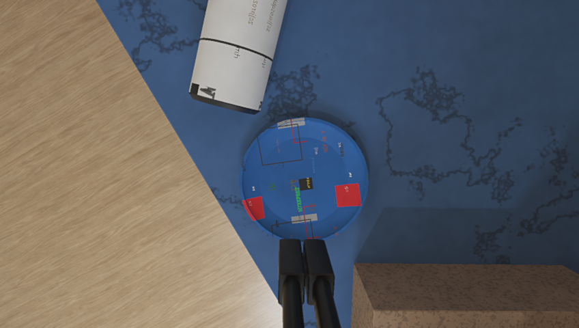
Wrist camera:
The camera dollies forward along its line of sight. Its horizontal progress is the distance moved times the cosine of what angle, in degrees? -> 81°.
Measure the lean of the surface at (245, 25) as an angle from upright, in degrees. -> 76°.
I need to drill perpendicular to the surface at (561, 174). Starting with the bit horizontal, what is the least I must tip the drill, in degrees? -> 90°.
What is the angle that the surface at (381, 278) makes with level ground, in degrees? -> 90°.
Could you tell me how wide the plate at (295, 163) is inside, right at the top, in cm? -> 12.8 cm.
